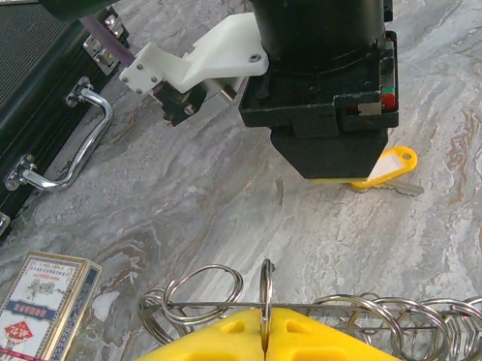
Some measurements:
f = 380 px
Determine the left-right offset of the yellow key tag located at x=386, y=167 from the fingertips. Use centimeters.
8.3 cm to the right
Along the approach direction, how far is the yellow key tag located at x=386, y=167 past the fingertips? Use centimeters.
16.6 cm
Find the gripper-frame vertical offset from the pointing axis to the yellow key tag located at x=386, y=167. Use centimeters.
2.4 cm down
